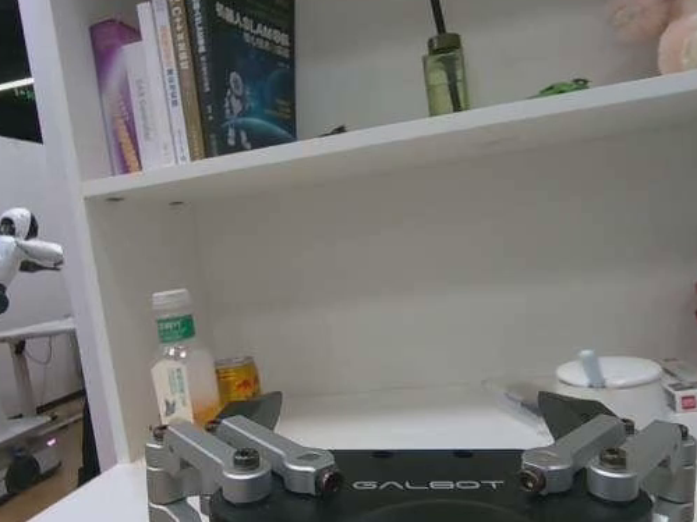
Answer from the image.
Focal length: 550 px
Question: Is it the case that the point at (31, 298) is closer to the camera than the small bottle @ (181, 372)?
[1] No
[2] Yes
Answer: [1]

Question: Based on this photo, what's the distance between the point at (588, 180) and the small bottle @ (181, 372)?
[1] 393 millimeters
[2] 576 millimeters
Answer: [2]

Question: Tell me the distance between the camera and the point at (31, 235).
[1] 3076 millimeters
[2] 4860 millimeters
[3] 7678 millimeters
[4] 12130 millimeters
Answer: [1]

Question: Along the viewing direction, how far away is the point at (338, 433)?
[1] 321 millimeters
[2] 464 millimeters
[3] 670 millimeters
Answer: [3]

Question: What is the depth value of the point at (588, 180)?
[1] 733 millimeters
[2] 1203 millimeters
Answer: [1]

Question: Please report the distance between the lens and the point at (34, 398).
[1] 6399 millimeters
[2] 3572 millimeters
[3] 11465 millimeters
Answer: [2]

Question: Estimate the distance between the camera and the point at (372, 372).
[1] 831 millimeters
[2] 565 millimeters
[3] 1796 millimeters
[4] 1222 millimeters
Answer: [1]

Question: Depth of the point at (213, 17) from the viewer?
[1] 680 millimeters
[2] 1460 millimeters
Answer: [1]

